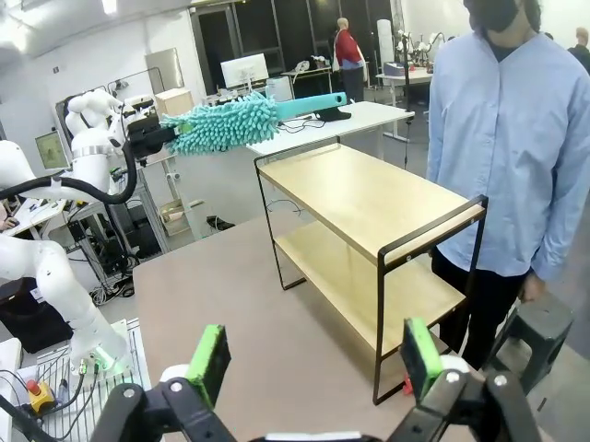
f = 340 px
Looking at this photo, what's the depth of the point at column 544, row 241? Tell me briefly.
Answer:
The point at column 544, row 241 lies at roughly 606 millimeters from the camera.
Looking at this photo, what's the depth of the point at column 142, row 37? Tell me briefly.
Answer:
The point at column 142, row 37 lies at roughly 4649 millimeters from the camera.
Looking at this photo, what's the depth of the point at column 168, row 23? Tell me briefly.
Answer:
The point at column 168, row 23 lies at roughly 4700 millimeters from the camera.
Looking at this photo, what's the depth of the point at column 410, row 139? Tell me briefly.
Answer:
The point at column 410, row 139 lies at roughly 3789 millimeters from the camera.
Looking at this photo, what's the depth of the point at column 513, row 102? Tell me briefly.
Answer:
The point at column 513, row 102 lies at roughly 499 millimeters from the camera.
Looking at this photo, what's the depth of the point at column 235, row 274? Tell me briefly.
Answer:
The point at column 235, row 274 lies at roughly 967 millimeters from the camera.
